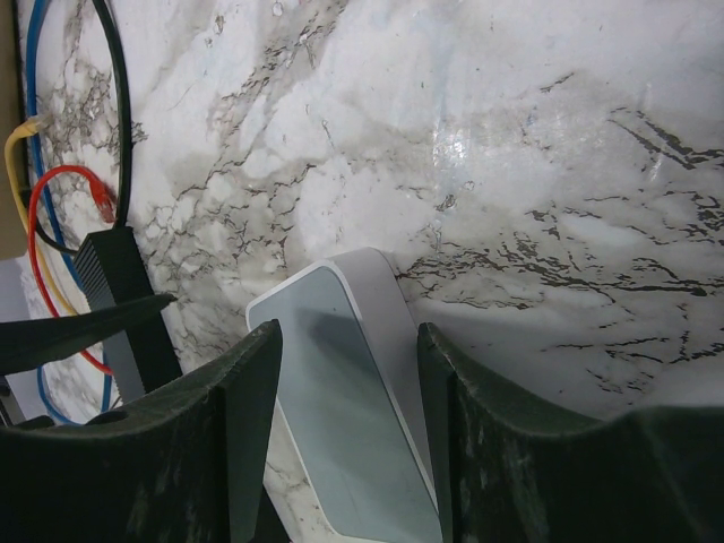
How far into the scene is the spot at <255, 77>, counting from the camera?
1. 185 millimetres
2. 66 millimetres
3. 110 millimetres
1
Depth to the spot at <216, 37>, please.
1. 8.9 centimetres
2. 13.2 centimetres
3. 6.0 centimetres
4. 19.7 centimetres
4
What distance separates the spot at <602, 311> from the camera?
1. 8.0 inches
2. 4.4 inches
2
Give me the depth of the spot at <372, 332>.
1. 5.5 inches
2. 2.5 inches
1
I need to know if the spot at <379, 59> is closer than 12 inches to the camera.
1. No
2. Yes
2
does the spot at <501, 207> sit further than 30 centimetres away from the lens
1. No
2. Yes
1
